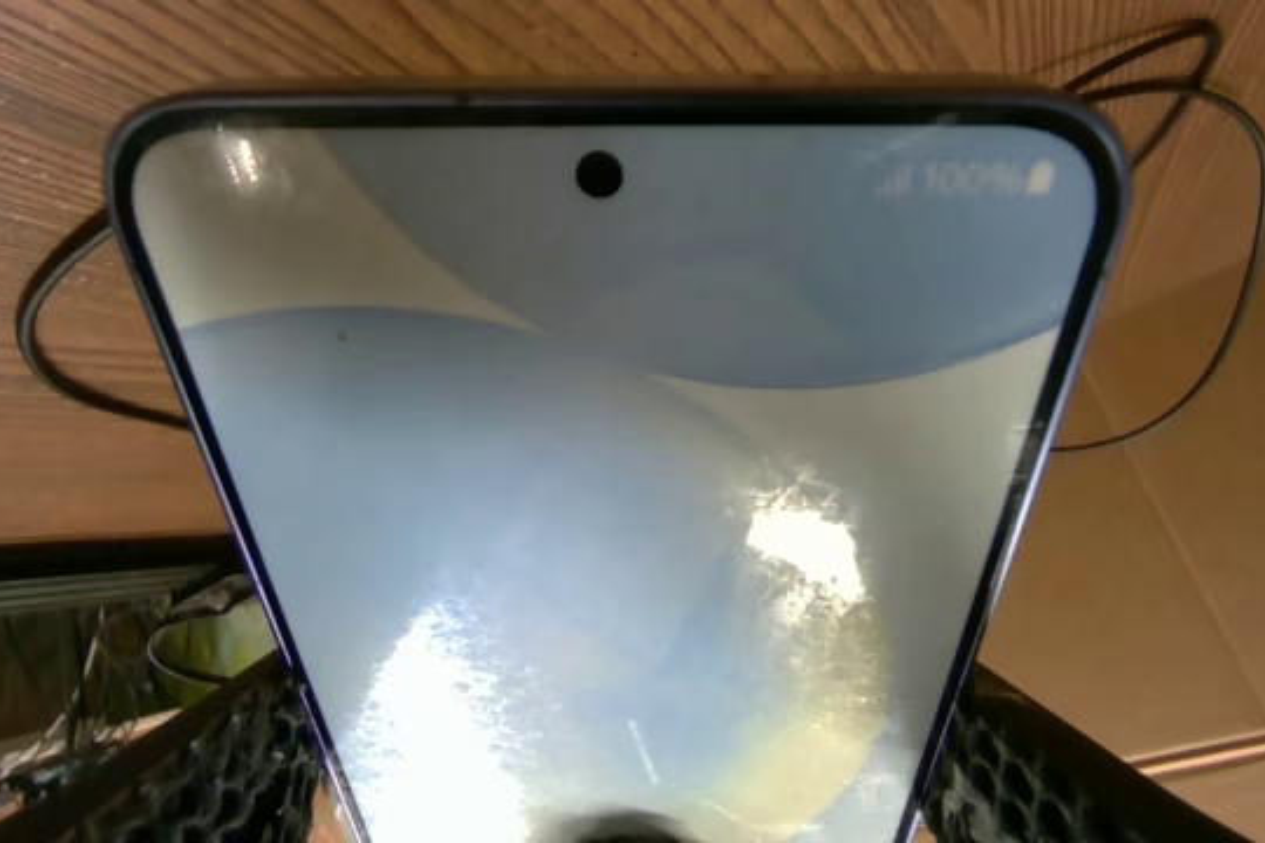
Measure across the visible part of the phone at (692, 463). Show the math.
Actual span ~ 7.6 cm
Edge pixels: (211, 466), (1040, 461)
Span in the image = sqrt((1040 - 211)**2 + (466 - 461)**2) = 829 px
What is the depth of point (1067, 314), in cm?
5.8
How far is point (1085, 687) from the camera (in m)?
0.810
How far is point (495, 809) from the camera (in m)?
0.099
